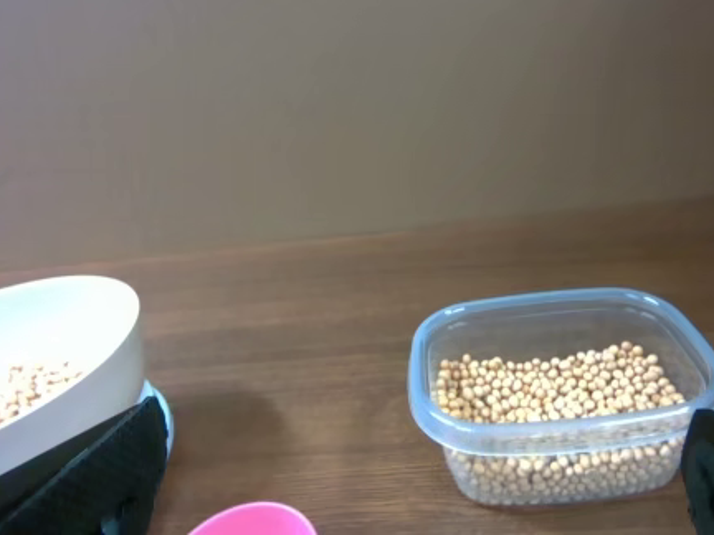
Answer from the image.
Going by the hand-eye camera, the hand must shift toward the pink scoop at 260,512 down.
To line the gripper up with the white bowl at 61,319, it needs to move 10 in left.
The forward offset of the white bowl at 61,319 from the gripper's fingertips along the approach axis is 9 in.
Along the gripper's pointing direction, the pink scoop at 260,512 lies ahead of the fingertips by 4 in.
The horizontal offset in the image from the tool tip to the pink scoop at 260,512 is 3 in left.
